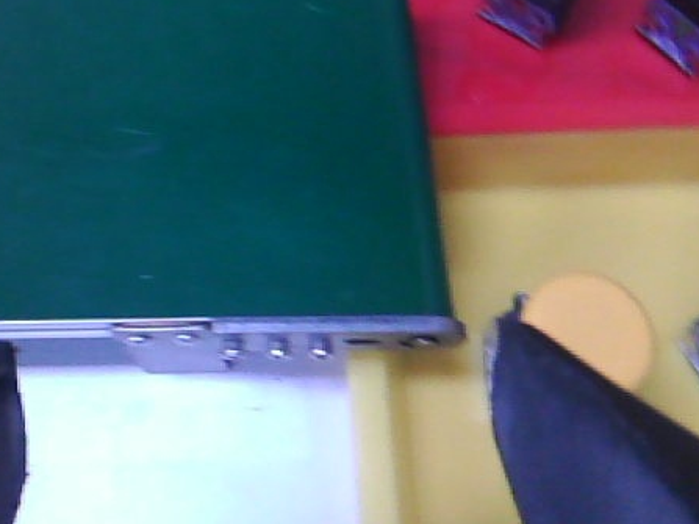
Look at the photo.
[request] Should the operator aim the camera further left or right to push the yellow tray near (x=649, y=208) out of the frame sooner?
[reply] Left
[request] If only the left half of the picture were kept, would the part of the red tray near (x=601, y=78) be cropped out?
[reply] Yes
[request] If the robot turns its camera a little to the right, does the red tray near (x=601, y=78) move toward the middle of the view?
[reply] Yes
